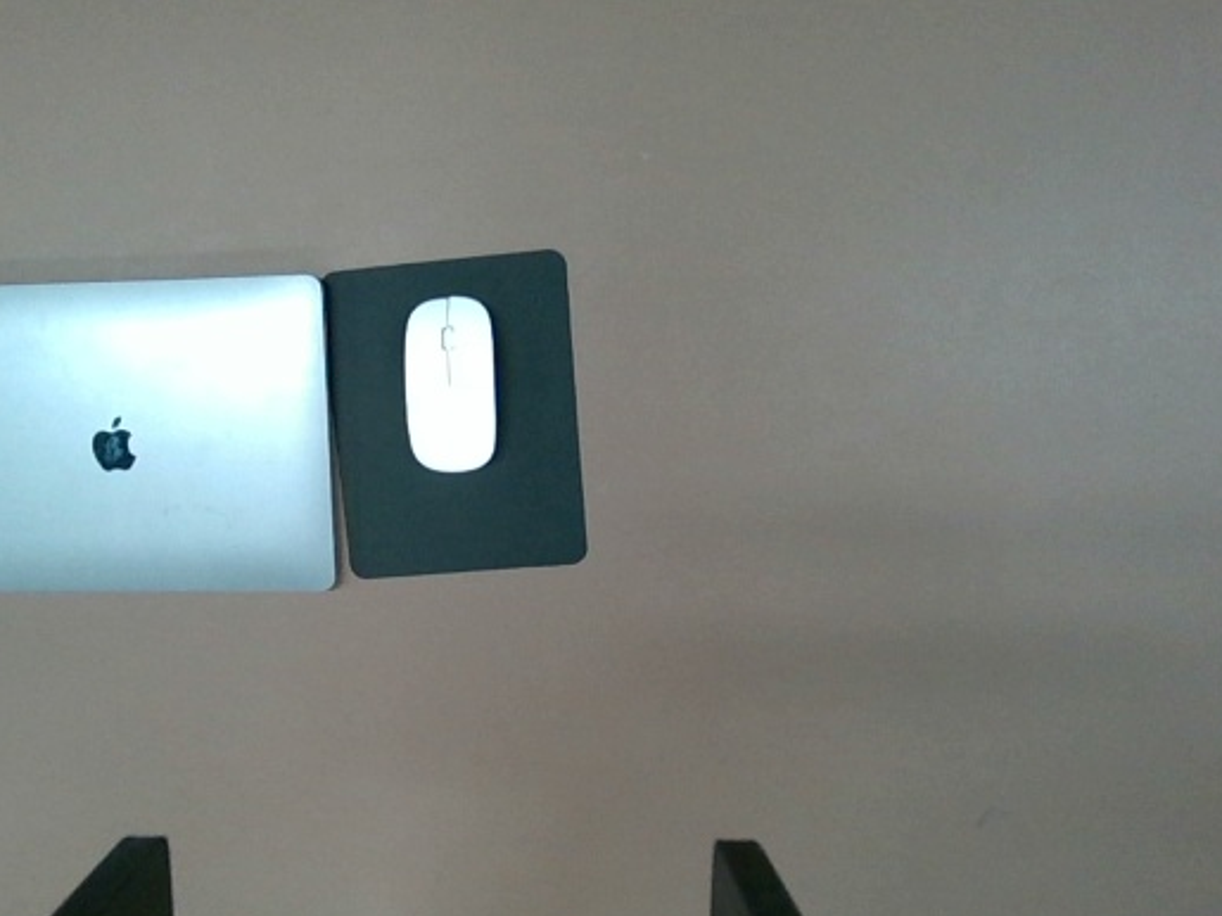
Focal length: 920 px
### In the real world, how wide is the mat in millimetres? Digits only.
163

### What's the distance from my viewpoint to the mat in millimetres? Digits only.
621

